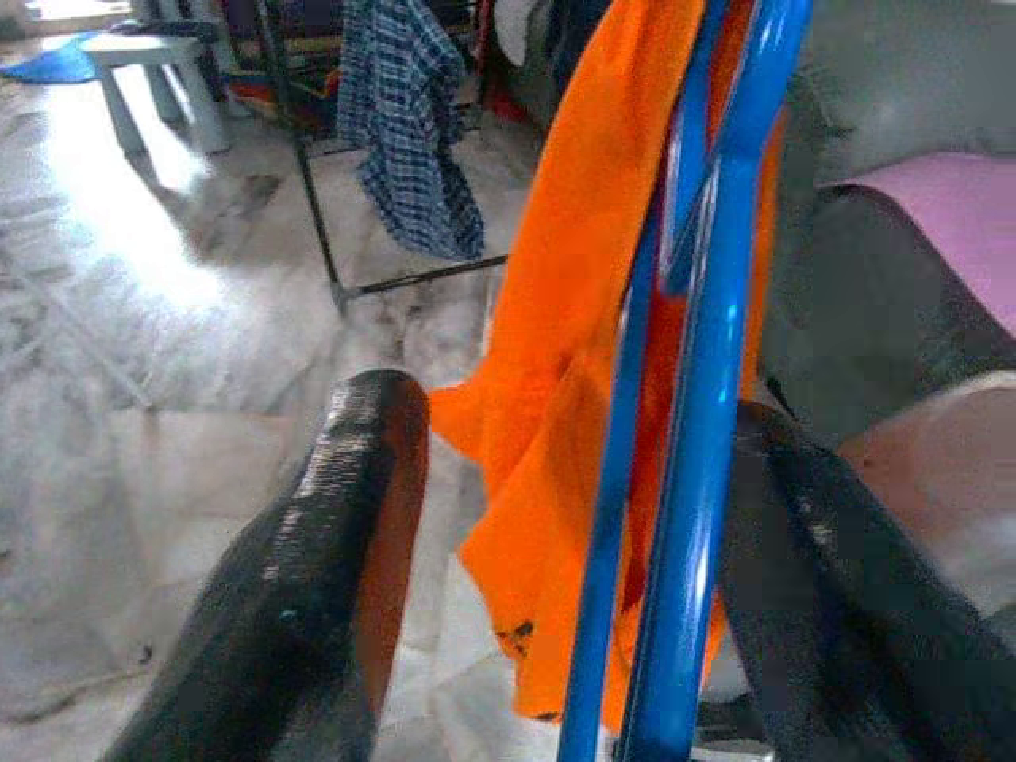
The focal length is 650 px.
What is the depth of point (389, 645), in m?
0.070
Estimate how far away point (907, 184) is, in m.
0.776
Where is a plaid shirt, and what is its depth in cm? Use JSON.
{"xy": [407, 118], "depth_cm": 72.0}
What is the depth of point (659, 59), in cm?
14.5
